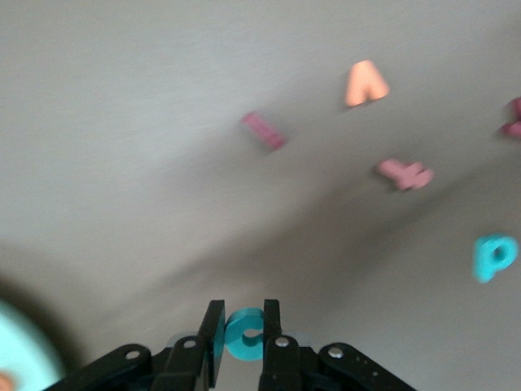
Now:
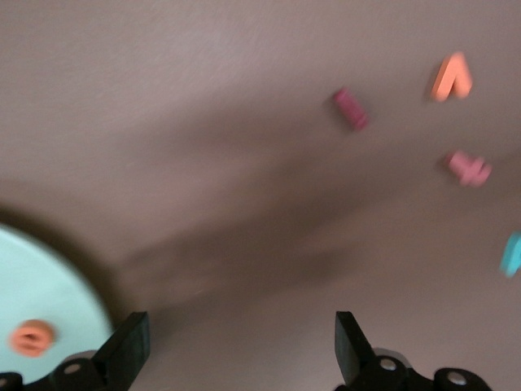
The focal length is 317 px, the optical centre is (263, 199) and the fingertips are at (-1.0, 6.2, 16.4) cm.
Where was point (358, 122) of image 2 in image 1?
[272, 142]
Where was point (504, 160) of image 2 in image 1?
[444, 159]
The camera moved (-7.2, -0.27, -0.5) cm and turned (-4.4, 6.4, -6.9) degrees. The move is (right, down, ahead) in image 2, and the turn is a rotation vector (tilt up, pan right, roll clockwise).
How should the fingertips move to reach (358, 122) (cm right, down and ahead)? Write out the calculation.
Same point in image 1: (272, 142)
Lens distortion: small
Without the rotation = (272, 142) rotated by (4.4, -6.4, 6.9) degrees = (245, 116)
Disparity in x = 245 − 358 = -113 px
Pixels from centre = 245 − 263 = -18 px
Depth = (focal length × move right − pixels from centre × move ahead) ÷ disparity = (317 × (-7.2) − (-18) × (-0.5)) ÷ (-113) = (-2282.4 − 9) ÷ (-113) = -2291.4 ÷ (-113) = 20.3 cm
Right of the camera = (x − centre x) × depth ÷ focal length = (358 − 263) × 20.3 ÷ 317 = 6.1 cm
Down from the camera = (y − centre y) × depth ÷ focal length = (122 − 199) × 20.3 ÷ 317 = -4.9 cm
Offset = (right, down, depth) − fingertips = (6.1, -4.9, 20.3) − (-1.0, 6.2, 16.4) = (7.1, -11.1, 3.9) cm
If I closed now, would that point be between the fingertips? no
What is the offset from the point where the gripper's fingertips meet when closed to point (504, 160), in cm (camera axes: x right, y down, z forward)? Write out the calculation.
Same point in image 1: (444, 159)
Lens distortion: small
Without the rotation = (444, 159) rotated by (4.4, -6.4, 6.9) degrees = (406, 156)
Disparity in x = 406 − 504 = -98 px
Pixels from centre = 406 − 263 = 143 px
Depth = (focal length × move right − pixels from centre × move ahead) ÷ disparity = (317 × (-7.2) − 143 × (-0.5)) ÷ (-98) = (-2282.4 − (-71.5)) ÷ (-98) = -2210.9 ÷ (-98) = 22.6 cm
Right of the camera ≈ 17.4 cm
Down from the camera ≈ -2.8 cm
Offset = (right, down, depth) − fingertips = (17.4, -2.8, 22.6) − (-1.0, 6.2, 16.4) = (18.4, -9.0, 6.2) cm
If I closed now, would that point be between the fingertips? no
